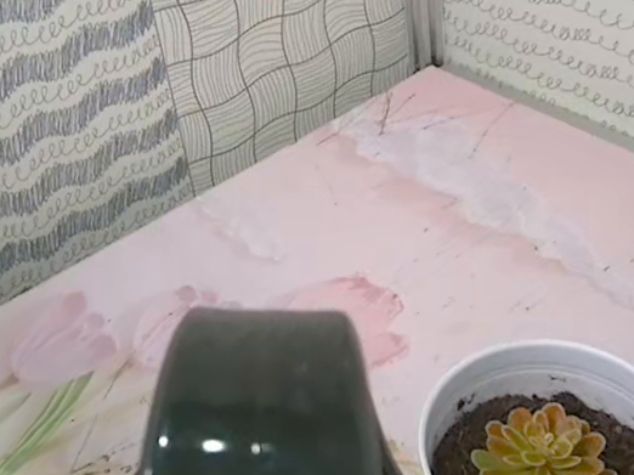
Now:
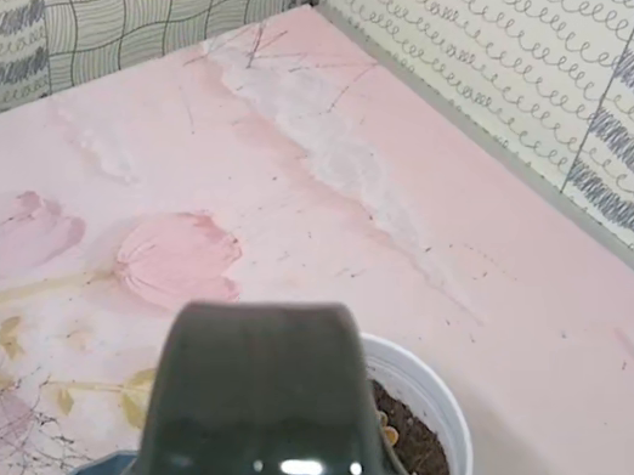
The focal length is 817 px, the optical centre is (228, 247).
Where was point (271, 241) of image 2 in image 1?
[432, 289]
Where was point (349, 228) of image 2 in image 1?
[513, 263]
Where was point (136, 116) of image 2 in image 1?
[278, 200]
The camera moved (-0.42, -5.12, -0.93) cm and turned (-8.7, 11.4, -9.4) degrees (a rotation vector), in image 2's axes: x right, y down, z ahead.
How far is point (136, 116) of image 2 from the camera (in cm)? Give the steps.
In image 1: (278, 200)
Lens distortion: small, but non-square pixels can throw off triangulation
Depth ≈ 81.1 cm
